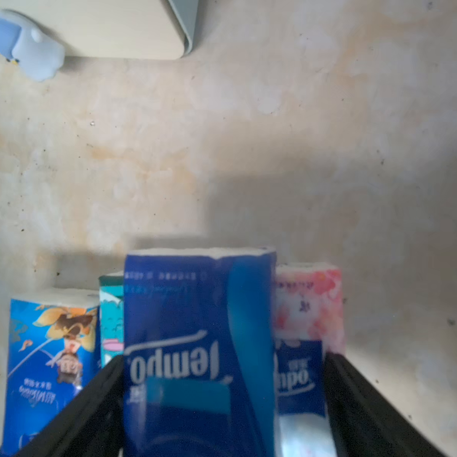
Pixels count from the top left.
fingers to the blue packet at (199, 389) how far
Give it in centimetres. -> 2.8 cm
